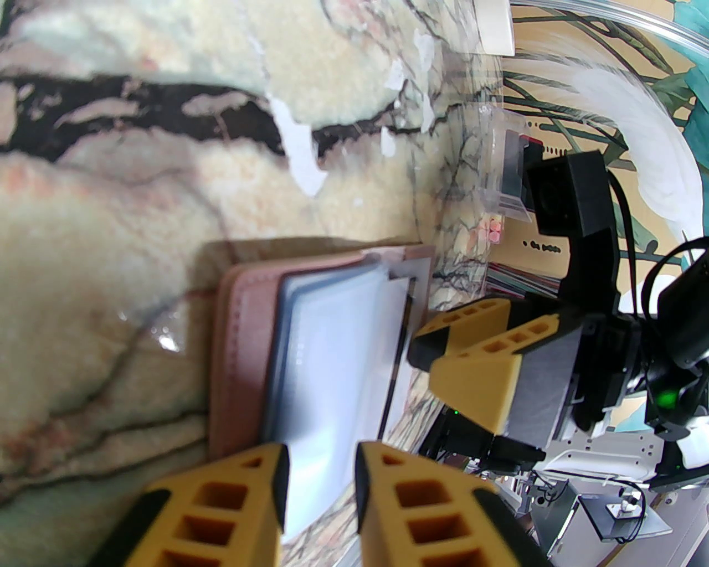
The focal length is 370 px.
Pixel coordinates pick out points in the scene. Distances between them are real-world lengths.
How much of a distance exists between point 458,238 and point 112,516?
291mm

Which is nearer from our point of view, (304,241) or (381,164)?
(304,241)

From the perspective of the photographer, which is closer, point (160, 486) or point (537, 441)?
point (160, 486)

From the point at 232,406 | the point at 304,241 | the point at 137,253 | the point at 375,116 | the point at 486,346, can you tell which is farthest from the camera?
the point at 486,346

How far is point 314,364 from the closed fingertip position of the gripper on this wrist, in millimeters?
22

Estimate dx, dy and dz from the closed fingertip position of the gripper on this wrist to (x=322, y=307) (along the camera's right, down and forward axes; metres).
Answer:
(0.005, -0.037, 0.004)

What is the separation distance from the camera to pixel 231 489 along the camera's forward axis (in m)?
0.068

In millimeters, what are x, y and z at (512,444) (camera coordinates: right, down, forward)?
(235, 210, 368)

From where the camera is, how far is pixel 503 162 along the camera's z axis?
1.171ft

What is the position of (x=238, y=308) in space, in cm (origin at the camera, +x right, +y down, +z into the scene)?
(-1.7, 0.7, 7.3)

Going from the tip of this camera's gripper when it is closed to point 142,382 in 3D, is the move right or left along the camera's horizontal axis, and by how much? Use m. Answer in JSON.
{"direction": "left", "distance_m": 0.028}

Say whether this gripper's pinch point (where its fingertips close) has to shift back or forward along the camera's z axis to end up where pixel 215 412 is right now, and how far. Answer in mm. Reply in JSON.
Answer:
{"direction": "back", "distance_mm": 17}

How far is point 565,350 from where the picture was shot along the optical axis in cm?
12.3

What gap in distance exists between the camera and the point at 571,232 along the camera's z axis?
149 millimetres

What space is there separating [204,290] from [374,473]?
0.052 m

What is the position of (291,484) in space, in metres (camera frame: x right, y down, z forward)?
(-0.010, 0.067, 0.103)

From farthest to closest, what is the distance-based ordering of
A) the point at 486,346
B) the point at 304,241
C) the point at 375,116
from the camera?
the point at 486,346, the point at 375,116, the point at 304,241

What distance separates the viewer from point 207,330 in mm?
73

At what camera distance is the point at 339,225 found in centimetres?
11.3

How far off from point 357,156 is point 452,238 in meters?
0.175

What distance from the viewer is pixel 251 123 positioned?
73 millimetres

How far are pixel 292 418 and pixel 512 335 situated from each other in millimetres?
102

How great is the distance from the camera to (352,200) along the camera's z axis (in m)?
0.117

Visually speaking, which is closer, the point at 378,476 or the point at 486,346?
the point at 378,476

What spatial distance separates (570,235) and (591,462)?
378 mm

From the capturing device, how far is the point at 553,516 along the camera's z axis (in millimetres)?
616

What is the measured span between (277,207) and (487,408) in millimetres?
113
